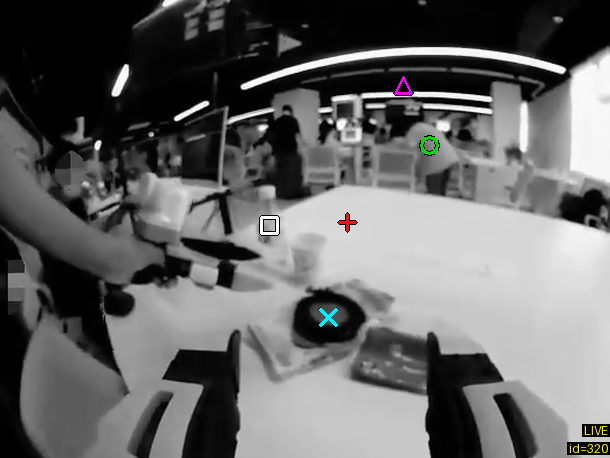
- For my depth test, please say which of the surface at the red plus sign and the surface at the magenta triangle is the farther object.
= surface at the magenta triangle
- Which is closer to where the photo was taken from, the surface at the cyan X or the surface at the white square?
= surface at the cyan X
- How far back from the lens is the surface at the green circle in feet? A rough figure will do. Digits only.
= 7
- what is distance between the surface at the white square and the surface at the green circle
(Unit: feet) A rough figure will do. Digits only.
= 8
